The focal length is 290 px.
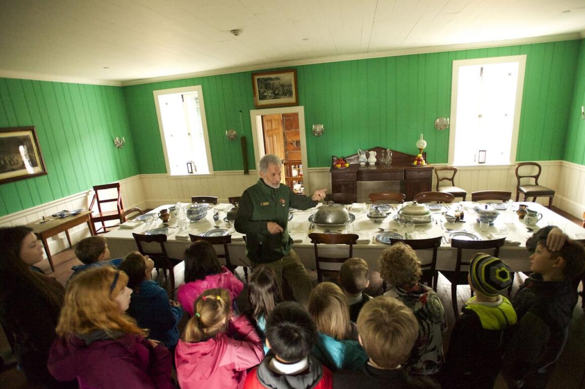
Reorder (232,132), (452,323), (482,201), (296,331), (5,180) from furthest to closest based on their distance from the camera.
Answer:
(232,132)
(482,201)
(5,180)
(452,323)
(296,331)

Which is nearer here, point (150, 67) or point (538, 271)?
point (538, 271)

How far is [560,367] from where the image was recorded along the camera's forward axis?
2.36 metres

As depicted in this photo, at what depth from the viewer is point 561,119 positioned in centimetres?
558

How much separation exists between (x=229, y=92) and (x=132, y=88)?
101 inches

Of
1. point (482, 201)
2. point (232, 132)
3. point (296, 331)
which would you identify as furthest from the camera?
point (232, 132)

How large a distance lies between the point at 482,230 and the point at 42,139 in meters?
7.10

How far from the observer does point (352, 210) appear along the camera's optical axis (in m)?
3.95

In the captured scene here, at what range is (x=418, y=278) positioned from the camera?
1828mm

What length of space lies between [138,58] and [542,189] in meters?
7.49

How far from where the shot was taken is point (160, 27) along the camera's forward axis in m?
3.36

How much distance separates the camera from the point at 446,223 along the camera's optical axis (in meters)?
3.33

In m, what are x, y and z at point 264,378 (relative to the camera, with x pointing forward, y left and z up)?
(1.26, 0.12, -0.79)

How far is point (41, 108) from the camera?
5332mm

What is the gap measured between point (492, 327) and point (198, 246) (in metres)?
1.90

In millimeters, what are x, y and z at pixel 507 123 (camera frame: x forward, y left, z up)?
(5931, -4407, 1460)

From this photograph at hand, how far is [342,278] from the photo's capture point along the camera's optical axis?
2007mm

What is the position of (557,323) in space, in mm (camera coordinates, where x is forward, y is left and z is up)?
(1597, -1453, -707)

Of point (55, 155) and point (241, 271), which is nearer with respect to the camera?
point (241, 271)

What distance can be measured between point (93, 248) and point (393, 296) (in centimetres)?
239

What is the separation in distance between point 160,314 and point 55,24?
307 cm

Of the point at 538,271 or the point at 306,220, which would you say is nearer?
the point at 538,271

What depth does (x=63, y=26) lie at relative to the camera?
3025 mm
